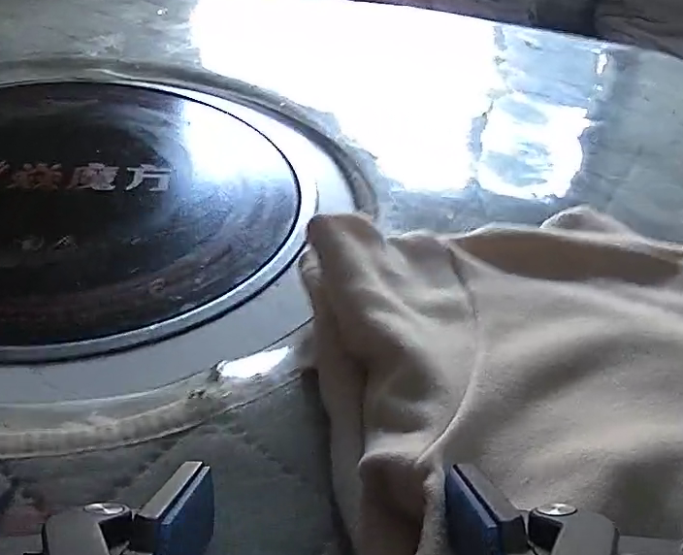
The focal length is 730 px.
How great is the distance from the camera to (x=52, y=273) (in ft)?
0.817

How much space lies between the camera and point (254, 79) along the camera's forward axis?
423mm

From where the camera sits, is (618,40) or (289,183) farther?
(618,40)

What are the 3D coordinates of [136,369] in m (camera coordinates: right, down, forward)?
(-0.063, 0.028, 0.216)

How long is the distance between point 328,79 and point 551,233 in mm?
222

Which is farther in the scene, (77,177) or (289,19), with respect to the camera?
(289,19)

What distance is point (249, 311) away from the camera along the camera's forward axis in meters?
0.248

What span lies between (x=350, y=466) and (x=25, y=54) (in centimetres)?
35.8

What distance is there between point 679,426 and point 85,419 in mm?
173

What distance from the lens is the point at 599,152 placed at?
424 mm

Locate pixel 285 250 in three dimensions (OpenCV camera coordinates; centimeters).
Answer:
(-2.2, -1.0, 28.3)

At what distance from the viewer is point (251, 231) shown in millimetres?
292

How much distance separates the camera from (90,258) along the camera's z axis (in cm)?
26.0

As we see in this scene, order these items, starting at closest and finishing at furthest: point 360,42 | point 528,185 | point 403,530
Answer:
point 403,530
point 528,185
point 360,42

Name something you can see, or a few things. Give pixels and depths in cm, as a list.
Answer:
- round black hotplate (49, 220): 27.5 cm
- folded cream garment (617, 370): 21.3 cm

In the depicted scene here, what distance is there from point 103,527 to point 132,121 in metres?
0.296

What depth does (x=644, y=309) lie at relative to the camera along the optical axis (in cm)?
24.5

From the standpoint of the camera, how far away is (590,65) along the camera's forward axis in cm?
59.5
